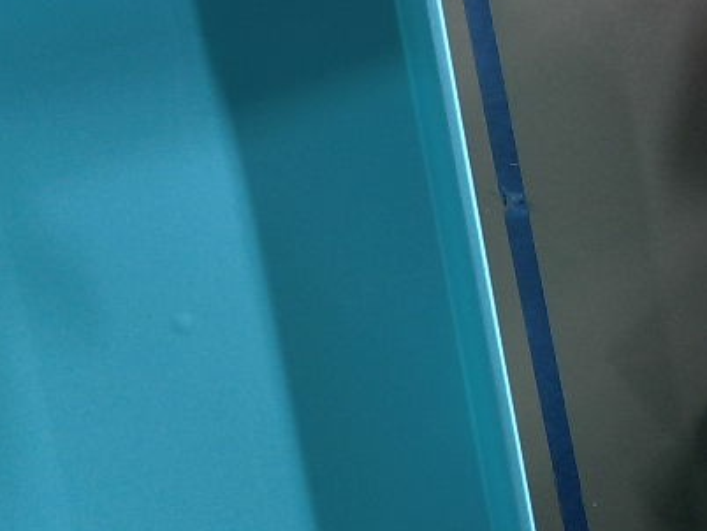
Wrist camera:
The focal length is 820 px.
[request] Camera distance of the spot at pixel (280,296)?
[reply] 33.9 centimeters
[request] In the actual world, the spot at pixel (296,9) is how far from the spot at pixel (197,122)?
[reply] 6.0 centimeters
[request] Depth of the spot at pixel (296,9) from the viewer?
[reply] 32.6 centimeters
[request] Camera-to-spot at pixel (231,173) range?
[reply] 33.5 centimeters
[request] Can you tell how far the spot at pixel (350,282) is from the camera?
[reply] 33.6 centimeters
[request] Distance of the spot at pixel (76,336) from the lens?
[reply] 34.8 centimeters
